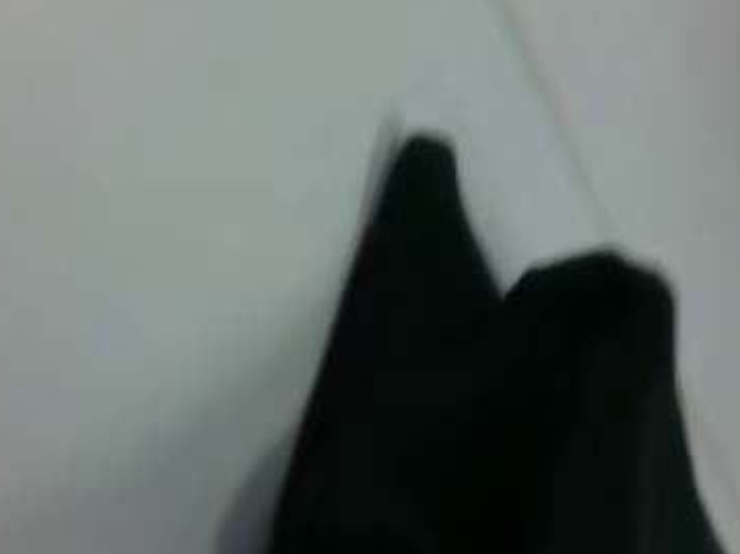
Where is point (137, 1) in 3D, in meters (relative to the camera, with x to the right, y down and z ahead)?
(-0.041, -0.049, 0.221)

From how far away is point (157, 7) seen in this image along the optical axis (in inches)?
8.89

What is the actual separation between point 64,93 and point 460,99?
0.157 meters

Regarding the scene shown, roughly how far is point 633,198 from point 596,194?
3.6 cm

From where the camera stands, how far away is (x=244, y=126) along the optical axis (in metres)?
0.243

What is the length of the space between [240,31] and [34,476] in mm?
108

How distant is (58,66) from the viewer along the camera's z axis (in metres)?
0.199

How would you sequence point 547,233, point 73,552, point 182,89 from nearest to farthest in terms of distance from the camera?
point 73,552 < point 182,89 < point 547,233

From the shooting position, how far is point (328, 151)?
0.269 meters

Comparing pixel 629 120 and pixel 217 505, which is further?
pixel 629 120

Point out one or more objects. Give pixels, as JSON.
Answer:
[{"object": "black shirt", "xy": [501, 530]}]

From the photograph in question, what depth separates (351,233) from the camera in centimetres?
27.1

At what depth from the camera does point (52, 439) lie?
0.180 meters

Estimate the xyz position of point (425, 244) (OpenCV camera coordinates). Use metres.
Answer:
(0.013, -0.007, 0.286)

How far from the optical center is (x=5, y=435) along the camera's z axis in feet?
0.565

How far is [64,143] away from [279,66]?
7.3cm

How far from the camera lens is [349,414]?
0.806ft

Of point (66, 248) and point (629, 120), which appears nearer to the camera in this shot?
point (66, 248)
